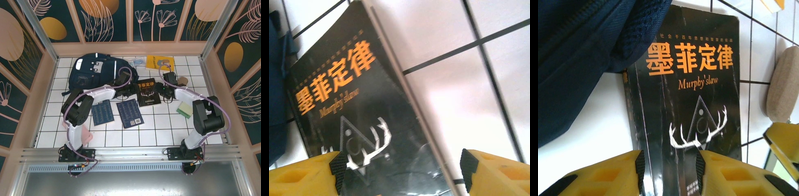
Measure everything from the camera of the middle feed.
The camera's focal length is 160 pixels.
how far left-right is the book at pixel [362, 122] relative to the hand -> Left by 3.6 centimetres.
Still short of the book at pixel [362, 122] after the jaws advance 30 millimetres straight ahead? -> Yes.
